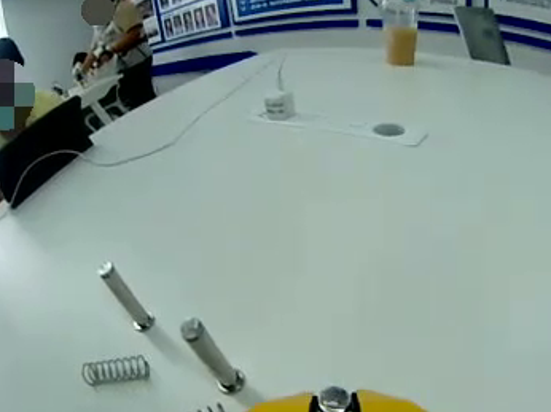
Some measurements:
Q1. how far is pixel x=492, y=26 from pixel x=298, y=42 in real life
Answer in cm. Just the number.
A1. 169.8

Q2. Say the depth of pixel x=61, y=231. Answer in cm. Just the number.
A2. 37.5

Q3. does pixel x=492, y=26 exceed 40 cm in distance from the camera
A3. yes

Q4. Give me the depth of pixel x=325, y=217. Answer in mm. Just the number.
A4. 283

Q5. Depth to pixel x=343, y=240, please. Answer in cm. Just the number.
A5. 25.4

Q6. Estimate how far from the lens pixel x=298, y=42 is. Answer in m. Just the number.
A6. 2.385

